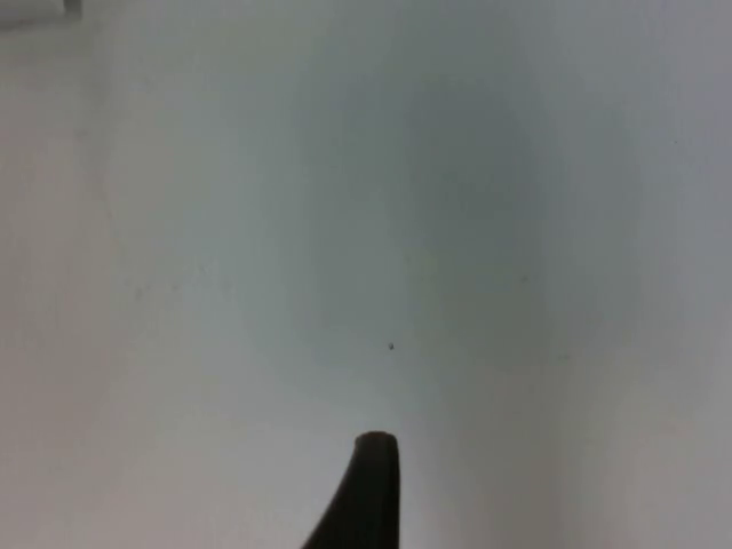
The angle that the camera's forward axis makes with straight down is 6 degrees.
